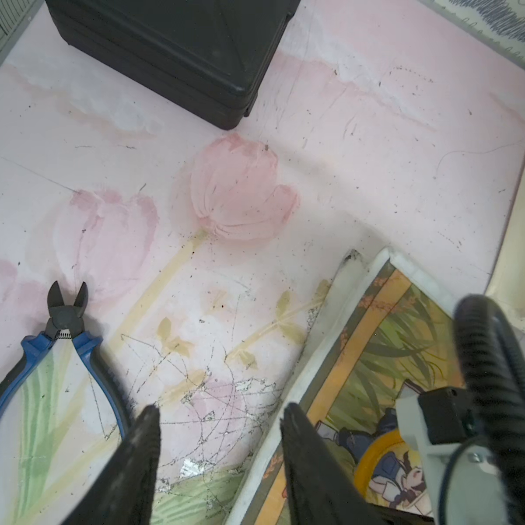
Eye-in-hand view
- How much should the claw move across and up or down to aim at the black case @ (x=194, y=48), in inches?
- left 0.9 inches, then up 4.7 inches
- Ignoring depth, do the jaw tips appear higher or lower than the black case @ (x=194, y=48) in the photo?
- lower
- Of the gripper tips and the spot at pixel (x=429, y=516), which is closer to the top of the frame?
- the gripper tips
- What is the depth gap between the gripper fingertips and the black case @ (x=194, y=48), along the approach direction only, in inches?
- 8.5 inches
